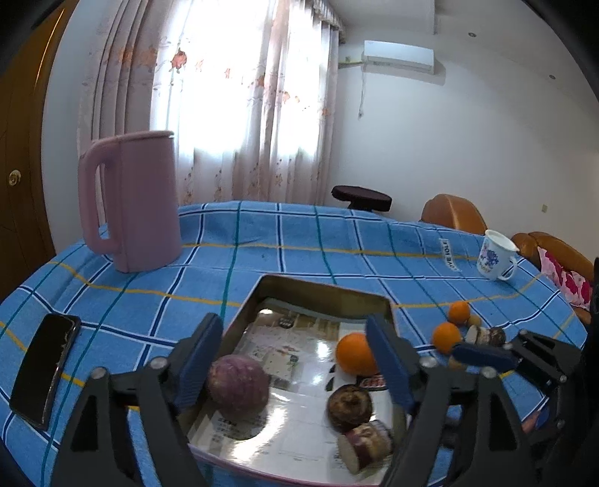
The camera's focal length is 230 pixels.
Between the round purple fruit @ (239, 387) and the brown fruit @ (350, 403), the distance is 8 centimeters.
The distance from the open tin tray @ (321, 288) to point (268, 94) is 147 centimeters.
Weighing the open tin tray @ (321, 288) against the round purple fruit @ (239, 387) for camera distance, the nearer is the round purple fruit.
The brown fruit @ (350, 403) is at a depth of 14 centimeters.
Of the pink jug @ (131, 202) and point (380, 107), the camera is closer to the pink jug @ (131, 202).
